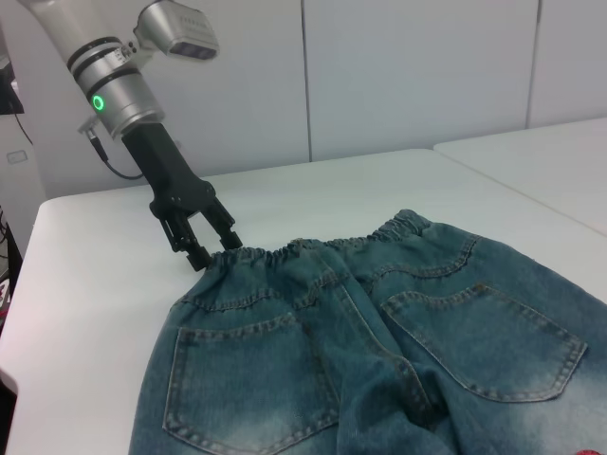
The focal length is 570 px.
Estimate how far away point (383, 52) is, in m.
0.843
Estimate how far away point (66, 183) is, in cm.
82.1
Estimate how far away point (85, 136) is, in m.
0.799
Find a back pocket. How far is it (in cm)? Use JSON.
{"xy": [251, 392], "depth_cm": 38.6}
